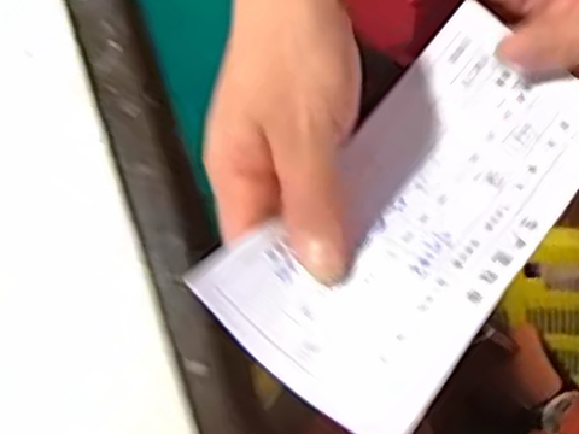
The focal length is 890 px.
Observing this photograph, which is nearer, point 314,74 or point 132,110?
point 314,74

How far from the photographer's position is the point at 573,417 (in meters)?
0.796

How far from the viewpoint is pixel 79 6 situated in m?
0.463

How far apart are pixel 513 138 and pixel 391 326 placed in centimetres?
12.0

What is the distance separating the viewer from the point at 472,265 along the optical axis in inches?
14.11

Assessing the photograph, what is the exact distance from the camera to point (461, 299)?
0.345m

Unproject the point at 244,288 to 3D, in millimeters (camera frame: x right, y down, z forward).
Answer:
(-17, 27, 334)

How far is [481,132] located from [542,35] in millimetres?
50

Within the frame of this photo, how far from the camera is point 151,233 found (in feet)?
1.424

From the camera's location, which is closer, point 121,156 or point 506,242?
point 506,242

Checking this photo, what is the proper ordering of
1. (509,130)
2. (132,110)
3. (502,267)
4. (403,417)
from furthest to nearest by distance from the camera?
(132,110), (509,130), (502,267), (403,417)

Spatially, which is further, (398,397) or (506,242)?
(506,242)

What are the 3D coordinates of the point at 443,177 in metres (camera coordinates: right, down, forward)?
(0.068, -0.017, 0.391)

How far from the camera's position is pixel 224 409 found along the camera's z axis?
0.418 meters

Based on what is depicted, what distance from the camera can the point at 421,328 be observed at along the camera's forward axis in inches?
13.18

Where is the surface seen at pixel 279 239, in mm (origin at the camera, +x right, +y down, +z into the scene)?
(-4, 9, 352)

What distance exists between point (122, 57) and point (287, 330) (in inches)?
7.73

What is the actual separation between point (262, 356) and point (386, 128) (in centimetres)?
12.7

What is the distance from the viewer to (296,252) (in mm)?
353

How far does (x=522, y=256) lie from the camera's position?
0.367 metres

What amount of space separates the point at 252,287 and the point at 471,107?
142 millimetres

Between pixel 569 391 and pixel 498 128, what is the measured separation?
53.2cm

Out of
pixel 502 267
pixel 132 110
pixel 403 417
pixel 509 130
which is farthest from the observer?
pixel 132 110
